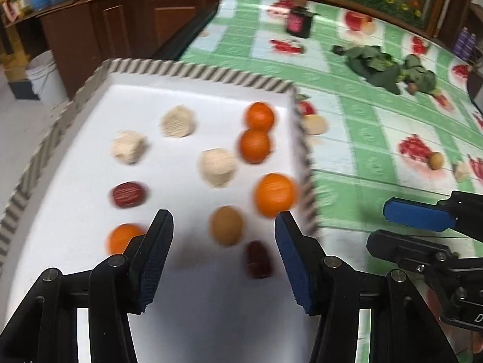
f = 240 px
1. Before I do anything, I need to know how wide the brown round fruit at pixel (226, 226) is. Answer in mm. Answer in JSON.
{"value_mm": 23}
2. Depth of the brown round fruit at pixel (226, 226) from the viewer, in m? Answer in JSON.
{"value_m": 0.150}
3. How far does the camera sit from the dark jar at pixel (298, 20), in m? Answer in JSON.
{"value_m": 0.399}
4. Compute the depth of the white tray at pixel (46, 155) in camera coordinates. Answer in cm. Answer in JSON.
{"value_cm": 16.0}
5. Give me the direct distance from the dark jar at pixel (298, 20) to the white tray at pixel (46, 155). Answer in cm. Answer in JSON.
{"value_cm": 47.5}
